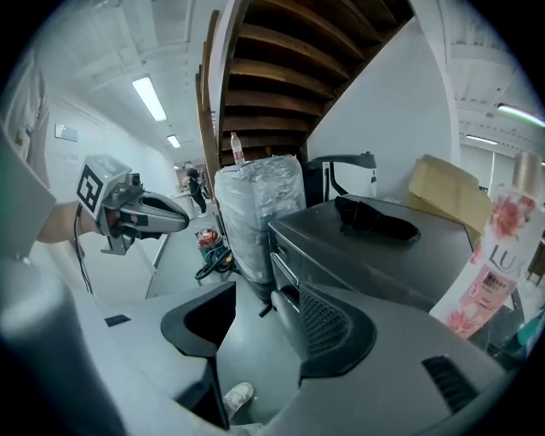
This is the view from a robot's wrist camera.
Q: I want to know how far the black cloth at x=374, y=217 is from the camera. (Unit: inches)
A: ~11.1 inches.
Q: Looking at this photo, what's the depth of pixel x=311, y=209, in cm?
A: ~52.2 centimetres.
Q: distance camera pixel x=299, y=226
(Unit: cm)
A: ~40.1 centimetres.
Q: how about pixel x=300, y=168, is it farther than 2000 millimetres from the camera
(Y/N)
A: N.
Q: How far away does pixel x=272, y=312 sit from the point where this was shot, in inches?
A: ~34.9 inches.
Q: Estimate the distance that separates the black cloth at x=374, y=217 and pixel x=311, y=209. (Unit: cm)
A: ~26.3 centimetres.
